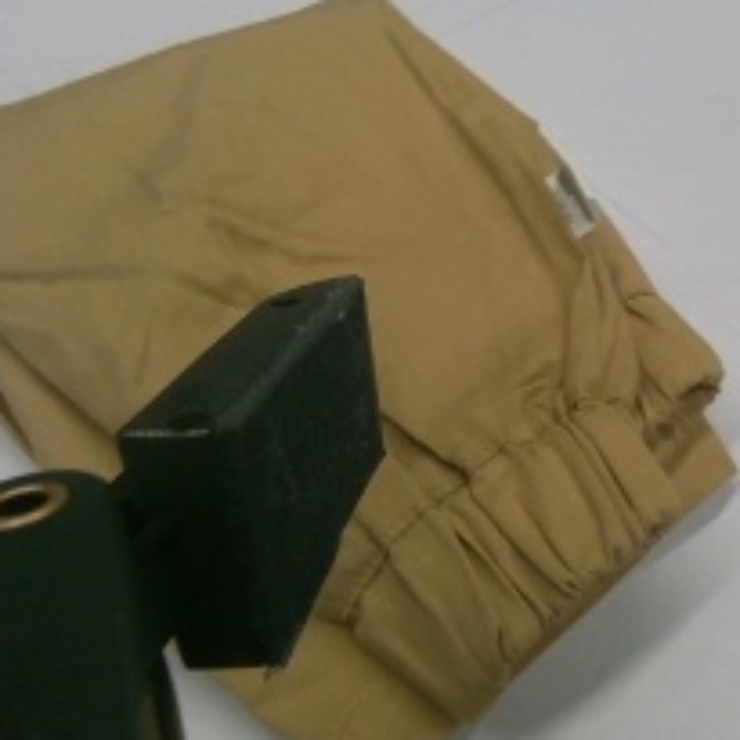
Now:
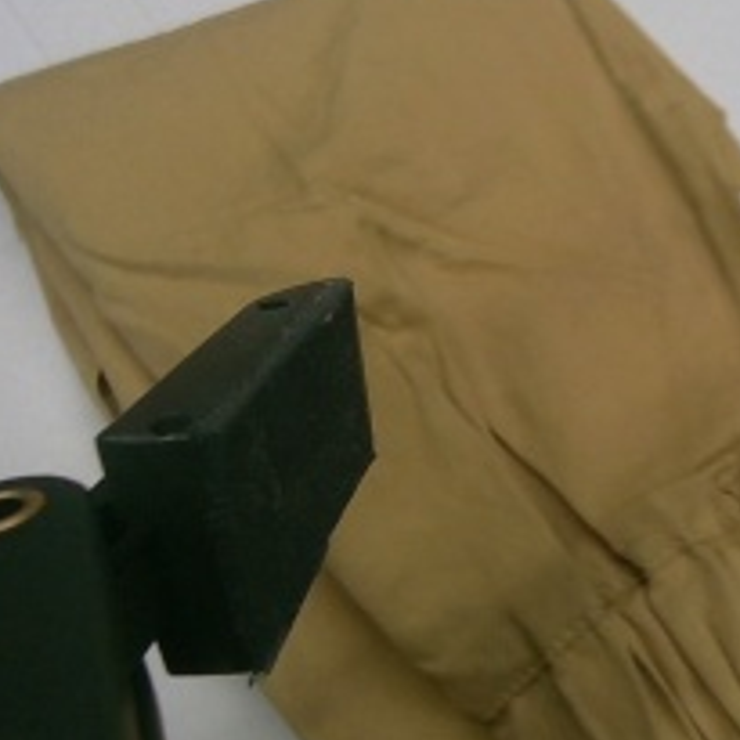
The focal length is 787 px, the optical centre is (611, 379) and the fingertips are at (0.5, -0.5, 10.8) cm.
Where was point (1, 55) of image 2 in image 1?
out of view
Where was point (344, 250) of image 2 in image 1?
[196, 244]
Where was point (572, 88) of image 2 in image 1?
[401, 114]
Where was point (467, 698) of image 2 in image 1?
[323, 596]
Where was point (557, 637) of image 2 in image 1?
[392, 527]
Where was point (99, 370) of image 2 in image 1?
out of view
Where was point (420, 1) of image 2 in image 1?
[262, 55]
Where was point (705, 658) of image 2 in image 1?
[520, 530]
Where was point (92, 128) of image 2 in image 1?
out of view
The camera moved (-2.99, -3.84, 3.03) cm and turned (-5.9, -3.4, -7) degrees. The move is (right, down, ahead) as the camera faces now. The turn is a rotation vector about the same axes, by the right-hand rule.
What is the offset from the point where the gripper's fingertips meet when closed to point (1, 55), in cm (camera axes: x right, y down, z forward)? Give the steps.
In image 1: out of view, so can't triangulate
Estimated depth: about 21.5 cm
Right of the camera: about -16.9 cm
Down from the camera: about -9.0 cm
Offset = (right, down, depth) - fingertips = (-16.9, -9.0, 21.5) - (0.5, -0.5, 10.8) = (-17.4, -8.5, 10.7) cm
Is that point where the fingertips would close? no
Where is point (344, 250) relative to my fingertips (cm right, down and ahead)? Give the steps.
In image 1: (196, 244)
Lens distortion: small
With the camera's turn undone = (196, 244) rotated by (5.9, 3.4, 7) degrees = (268, 117)
Parallax in y = 117 - 250 = -133 px
Pixels from centre = 117 - 379 = -262 px
Depth = (focal length * move down - pixels from centre * move ahead) / parallax = (787 * (-3.84) - (-262) * 3.03) / (-133) = (-3022.08 - (-793.86)) / (-133) = -2228.22 / (-133) = 16.8 cm
Right of the camera = (x - centre x) * depth / focal length = (344 - 611) * 16.8 / 787 = -5.7 cm
Down from the camera = (y - centre y) * depth / focal length = (250 - 379) * 16.8 / 787 = -2.8 cm
Offset = (right, down, depth) - fingertips = (-5.7, -2.8, 16.8) - (0.5, -0.5, 10.8) = (-6.2, -2.3, 6.0) cm
Is that point where the fingertips would close? no
